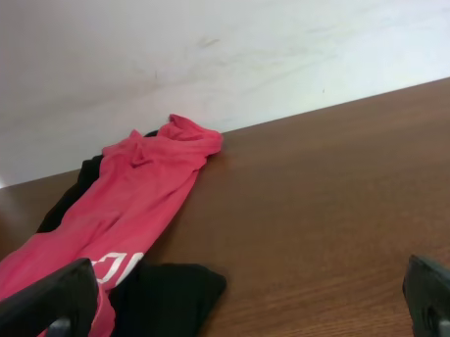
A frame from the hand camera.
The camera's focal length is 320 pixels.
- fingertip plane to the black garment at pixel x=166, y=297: 13.7 centimetres.
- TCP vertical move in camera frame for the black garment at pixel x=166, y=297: Down.
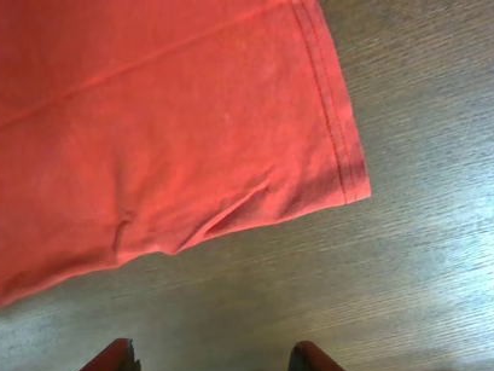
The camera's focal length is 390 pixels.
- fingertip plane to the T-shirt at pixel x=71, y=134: 19.0 centimetres.
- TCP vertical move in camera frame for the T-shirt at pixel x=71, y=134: Up.
